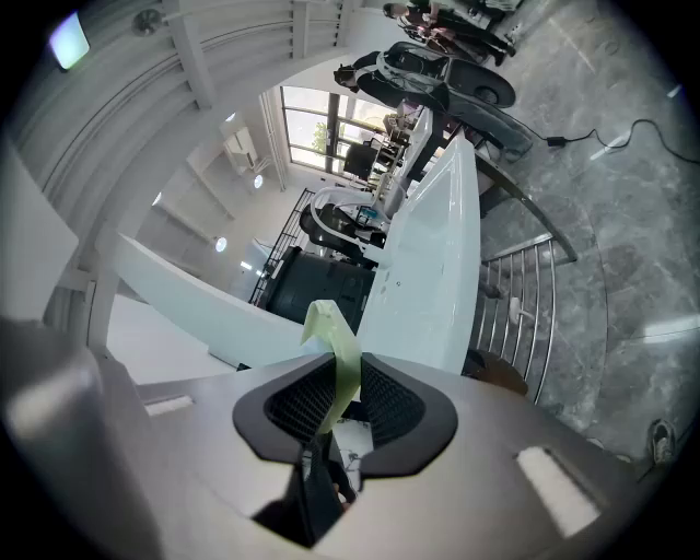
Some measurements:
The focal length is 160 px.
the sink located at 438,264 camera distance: 1.9 feet
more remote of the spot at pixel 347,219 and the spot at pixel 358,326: the spot at pixel 347,219
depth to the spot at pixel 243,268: 16.5 feet
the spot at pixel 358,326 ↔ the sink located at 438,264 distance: 1.9 feet
